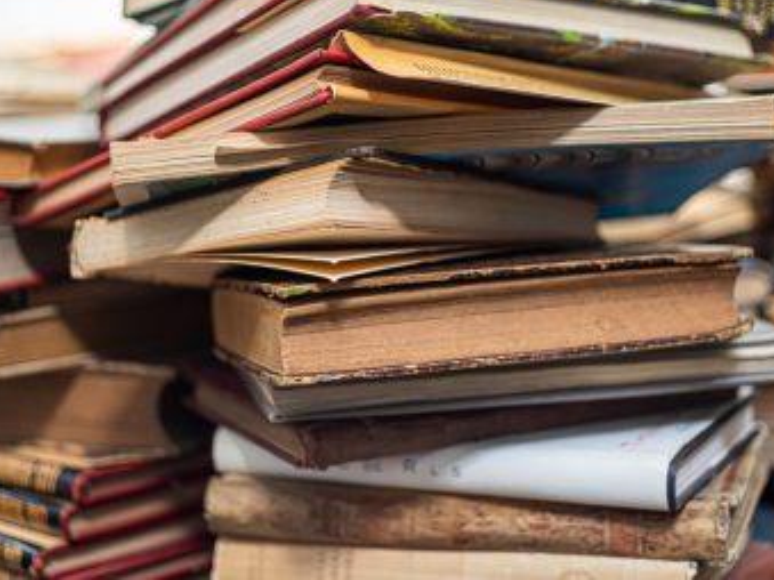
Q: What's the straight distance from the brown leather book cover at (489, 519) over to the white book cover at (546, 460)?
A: about 3.4 cm
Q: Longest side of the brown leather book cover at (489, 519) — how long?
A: about 22.0 cm
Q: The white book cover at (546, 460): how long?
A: about 21.5 cm
